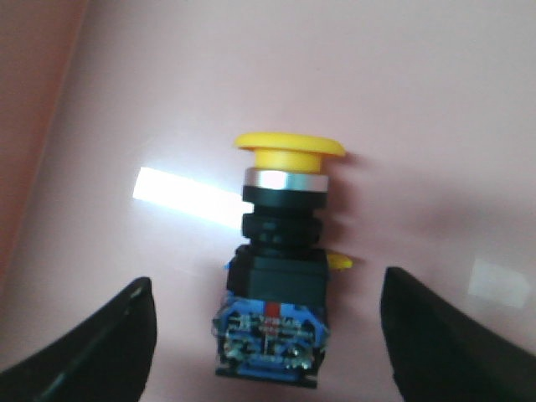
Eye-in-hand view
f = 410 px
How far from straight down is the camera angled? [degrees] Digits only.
5
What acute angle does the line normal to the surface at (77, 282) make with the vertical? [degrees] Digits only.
0
